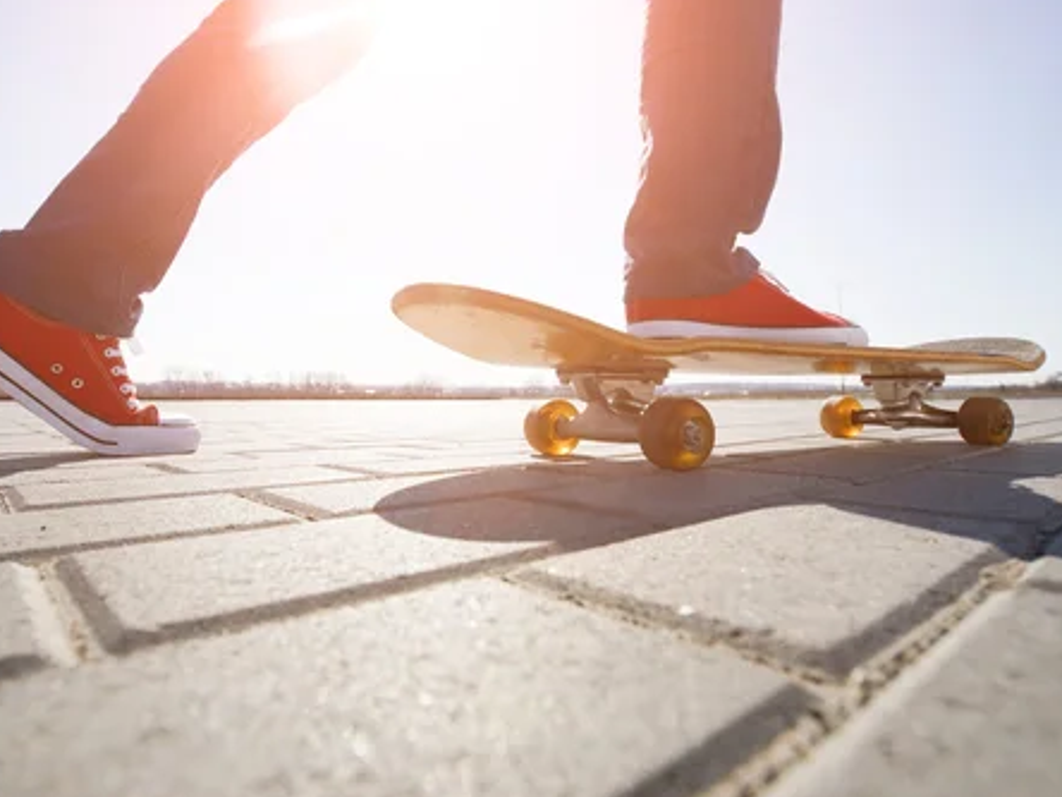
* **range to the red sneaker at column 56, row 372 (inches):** 28.7
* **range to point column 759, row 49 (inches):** 28.3
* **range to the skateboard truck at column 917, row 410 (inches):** 38.2
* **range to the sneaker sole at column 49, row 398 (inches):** 28.8
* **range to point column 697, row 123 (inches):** 28.2
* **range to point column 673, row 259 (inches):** 28.5
